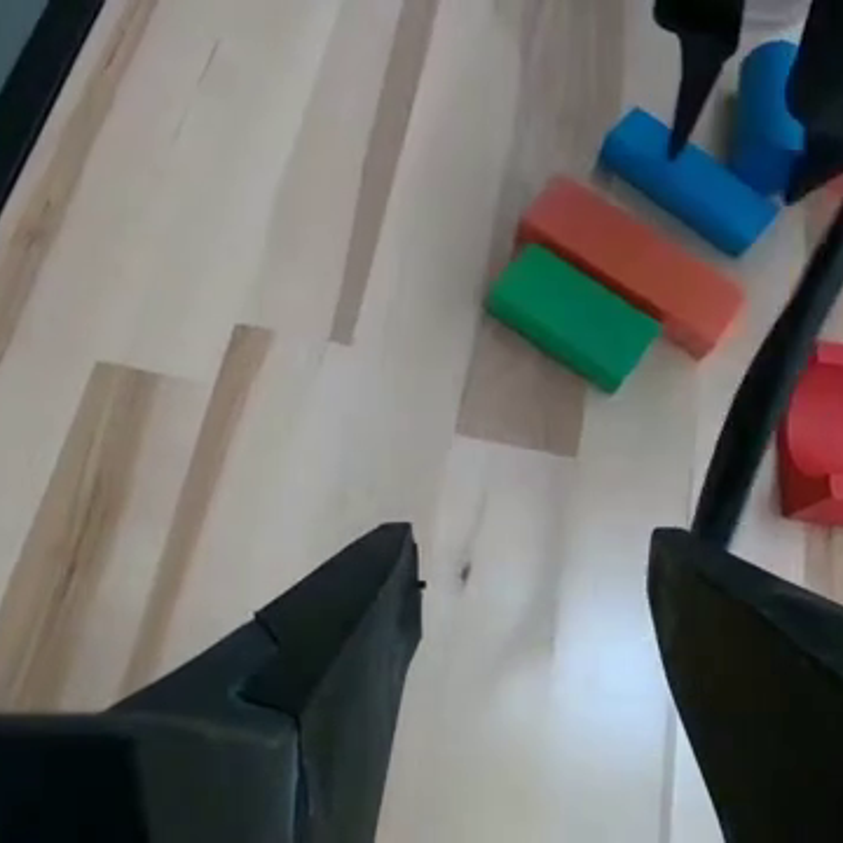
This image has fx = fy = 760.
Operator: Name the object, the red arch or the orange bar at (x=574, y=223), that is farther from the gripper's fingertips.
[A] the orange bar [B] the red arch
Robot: A
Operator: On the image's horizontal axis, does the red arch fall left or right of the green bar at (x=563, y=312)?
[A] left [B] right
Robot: B
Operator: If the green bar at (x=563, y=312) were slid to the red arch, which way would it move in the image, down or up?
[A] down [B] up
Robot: A
